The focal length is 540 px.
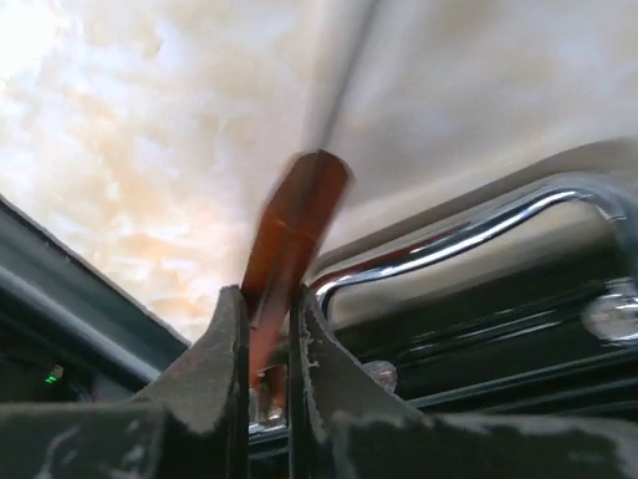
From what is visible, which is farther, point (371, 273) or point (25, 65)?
point (371, 273)

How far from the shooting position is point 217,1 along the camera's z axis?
0.109 metres

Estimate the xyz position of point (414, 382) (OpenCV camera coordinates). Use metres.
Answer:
(0.030, 0.045, 0.171)

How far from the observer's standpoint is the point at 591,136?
0.442 ft

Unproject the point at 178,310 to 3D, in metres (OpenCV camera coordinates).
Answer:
(-0.055, 0.027, 0.207)

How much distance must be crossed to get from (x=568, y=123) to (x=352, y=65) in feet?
0.182

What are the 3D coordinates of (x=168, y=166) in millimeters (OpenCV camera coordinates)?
(-42, -20, 146)

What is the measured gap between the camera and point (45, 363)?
214 millimetres

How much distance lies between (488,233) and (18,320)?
17.7 cm

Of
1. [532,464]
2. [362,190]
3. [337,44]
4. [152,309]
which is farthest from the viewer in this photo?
[152,309]

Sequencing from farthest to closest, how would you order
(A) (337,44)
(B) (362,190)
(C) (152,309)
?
1. (C) (152,309)
2. (B) (362,190)
3. (A) (337,44)

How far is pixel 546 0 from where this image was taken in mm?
107

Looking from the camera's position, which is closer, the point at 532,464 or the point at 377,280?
the point at 532,464

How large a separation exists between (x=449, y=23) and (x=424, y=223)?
6.4 cm

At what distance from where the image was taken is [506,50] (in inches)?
4.59

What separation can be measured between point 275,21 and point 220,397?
0.077m

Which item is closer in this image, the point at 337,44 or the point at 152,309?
the point at 337,44

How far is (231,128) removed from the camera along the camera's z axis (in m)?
0.135

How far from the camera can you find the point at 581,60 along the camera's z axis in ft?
0.387

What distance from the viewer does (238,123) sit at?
13.4 centimetres

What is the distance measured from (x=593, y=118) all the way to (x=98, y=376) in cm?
22.1

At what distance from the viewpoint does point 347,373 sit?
88 millimetres

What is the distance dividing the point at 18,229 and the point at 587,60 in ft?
0.589
